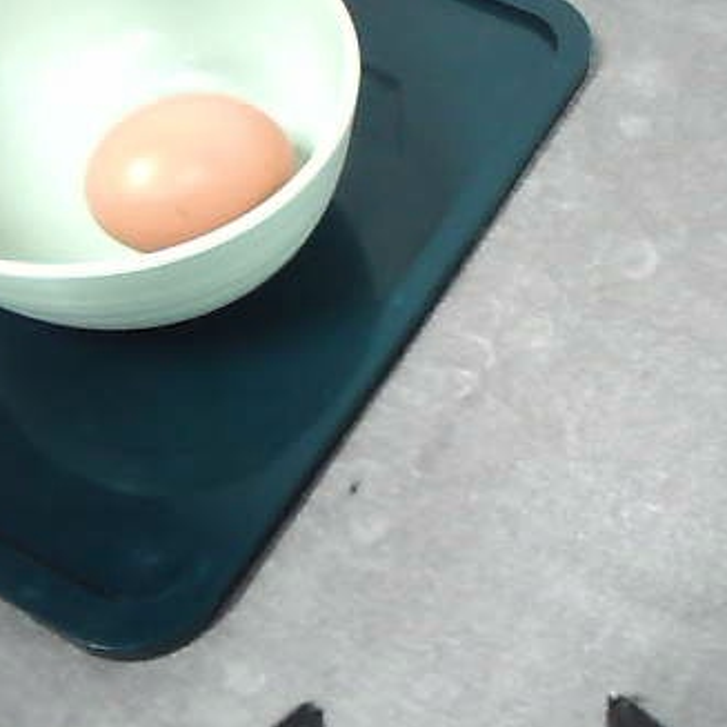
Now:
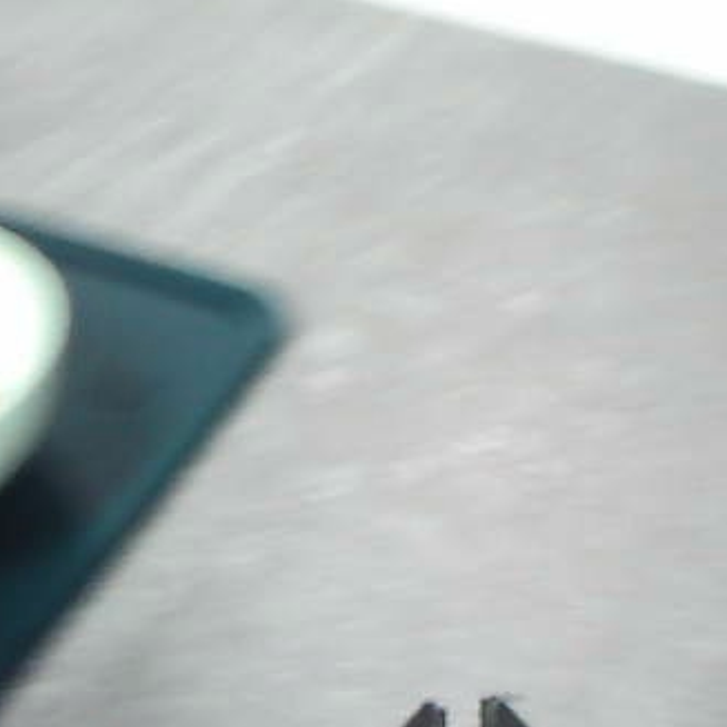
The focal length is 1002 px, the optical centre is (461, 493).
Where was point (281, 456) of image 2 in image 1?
[589, 220]
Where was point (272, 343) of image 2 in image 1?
[591, 70]
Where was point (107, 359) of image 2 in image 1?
[405, 84]
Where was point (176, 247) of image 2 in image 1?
out of view
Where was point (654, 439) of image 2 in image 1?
out of view
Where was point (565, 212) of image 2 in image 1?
out of view
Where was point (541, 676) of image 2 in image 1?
out of view
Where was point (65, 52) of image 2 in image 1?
out of view
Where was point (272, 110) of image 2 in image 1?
out of view
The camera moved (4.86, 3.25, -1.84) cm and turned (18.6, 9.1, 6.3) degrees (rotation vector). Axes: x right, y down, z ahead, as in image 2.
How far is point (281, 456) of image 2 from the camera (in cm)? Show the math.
Same point in image 1: (589, 220)
Lens distortion: small
With the camera's turn undone = (589, 220) rotated by (-18.6, -9.1, -6.3) degrees = (415, 549)
Disparity in x = 415 − 281 = 134 px
Pixels from centre = 415 − 461 = -46 px
Depth = (focal length × move right − pixels from centre × move ahead) ÷ disparity = (1002 × 4.86 − (-46) × (-1.84)) ÷ 134 = (4869.72 − 84.64) ÷ 134 = 4785.08 ÷ 134 = 35.7 cm
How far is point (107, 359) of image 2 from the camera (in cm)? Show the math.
Same point in image 1: (405, 84)
Lens distortion: small
With the camera's turn undone = (405, 84) rotated by (-18.6, -9.1, -6.3) degrees = (226, 441)
Disparity in x = 226 − 107 = 119 px
Pixels from centre = 226 − 461 = -235 px
Depth = (focal length × move right − pixels from centre × move ahead) ÷ disparity = (1002 × 4.86 − (-235) × (-1.84)) ÷ 119 = (4869.72 − 432.4) ÷ 119 = 4437.32 ÷ 119 = 37.3 cm
